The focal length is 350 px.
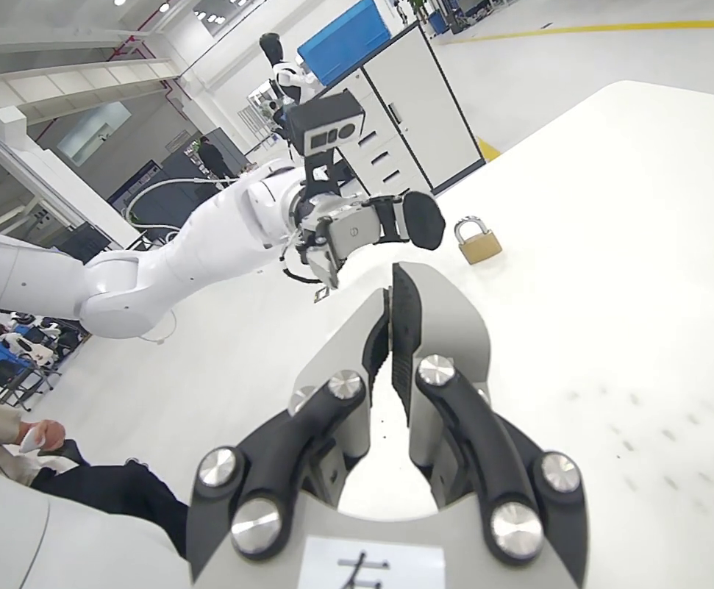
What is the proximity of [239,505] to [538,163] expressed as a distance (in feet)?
1.721

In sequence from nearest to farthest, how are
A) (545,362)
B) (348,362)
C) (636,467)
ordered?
1. (348,362)
2. (636,467)
3. (545,362)

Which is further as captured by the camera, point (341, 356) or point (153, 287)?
point (153, 287)

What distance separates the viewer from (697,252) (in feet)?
0.832

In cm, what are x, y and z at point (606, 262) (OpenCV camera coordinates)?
(22.3, -3.1, 30.2)

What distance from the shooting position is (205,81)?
204.37 inches

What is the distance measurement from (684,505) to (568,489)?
0.641 feet

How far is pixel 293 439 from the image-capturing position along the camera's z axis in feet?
0.243

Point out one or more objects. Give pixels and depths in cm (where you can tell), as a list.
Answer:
- brass padlock [479, 243]: 40.2 cm
- white drawer cabinet [414, 123]

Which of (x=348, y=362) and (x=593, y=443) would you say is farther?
(x=593, y=443)

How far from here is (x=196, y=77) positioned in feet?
16.938

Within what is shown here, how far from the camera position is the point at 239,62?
5.109 metres

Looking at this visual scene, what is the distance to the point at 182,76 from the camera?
16.908 feet

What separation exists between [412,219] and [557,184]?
0.219m

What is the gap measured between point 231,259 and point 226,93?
237.69 inches

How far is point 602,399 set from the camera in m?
0.237

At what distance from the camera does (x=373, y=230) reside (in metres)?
0.342

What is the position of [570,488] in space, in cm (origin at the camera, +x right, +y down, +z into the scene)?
(3.9, 3.5, 6.2)
